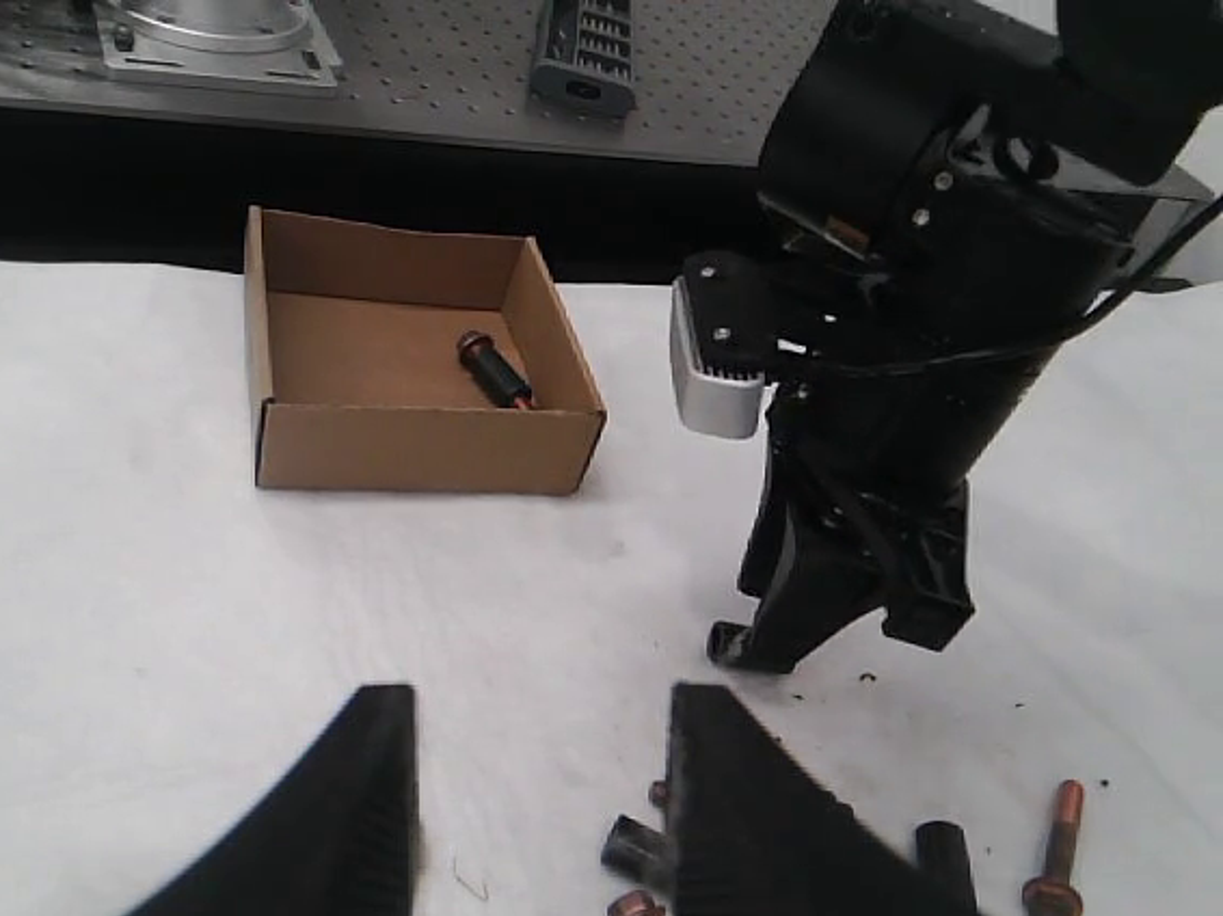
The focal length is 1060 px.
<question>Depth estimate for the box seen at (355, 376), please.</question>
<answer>20.8 inches</answer>
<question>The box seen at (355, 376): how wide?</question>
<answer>6.0 inches</answer>
